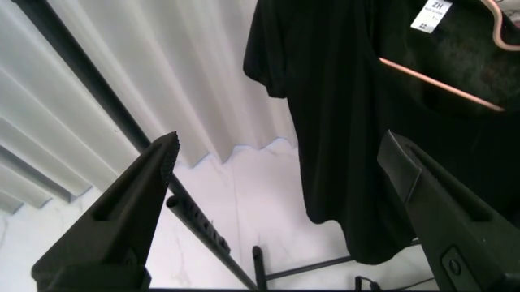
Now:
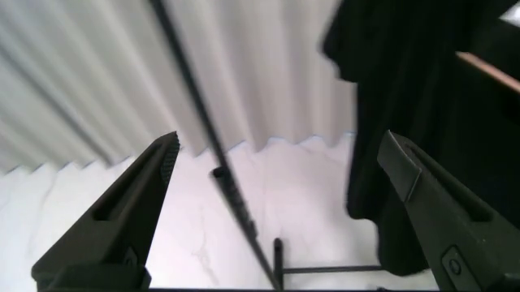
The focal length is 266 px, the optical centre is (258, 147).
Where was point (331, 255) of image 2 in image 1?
[310, 253]
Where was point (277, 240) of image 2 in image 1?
[255, 248]
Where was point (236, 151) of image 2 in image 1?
[202, 165]
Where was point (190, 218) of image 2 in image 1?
[164, 242]
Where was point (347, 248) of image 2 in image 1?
[323, 243]
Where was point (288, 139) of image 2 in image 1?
[253, 145]
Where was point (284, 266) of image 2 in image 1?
[266, 272]
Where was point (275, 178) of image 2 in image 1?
[245, 186]
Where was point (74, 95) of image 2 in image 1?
[15, 133]
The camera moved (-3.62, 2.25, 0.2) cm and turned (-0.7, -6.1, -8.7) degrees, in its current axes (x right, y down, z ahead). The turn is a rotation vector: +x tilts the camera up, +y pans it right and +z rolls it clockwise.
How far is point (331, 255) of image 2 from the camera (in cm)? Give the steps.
Match in image 1: (310, 253)
Lens distortion: small
With the camera's turn undone = (310, 253) rotated by (0.7, 6.1, 8.7) degrees = (323, 261)
Disparity in x = 323 − 331 = -8 px, too small to triangulate
Depth ≈ 104.6 cm
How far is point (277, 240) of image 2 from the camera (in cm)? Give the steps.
Match in image 1: (255, 248)
Lens distortion: small
With the camera's turn undone = (255, 248) rotated by (0.7, 6.1, 8.7) degrees = (268, 245)
Disparity in x = 268 − 277 = -9 px, too small to triangulate
Depth ≈ 108.9 cm
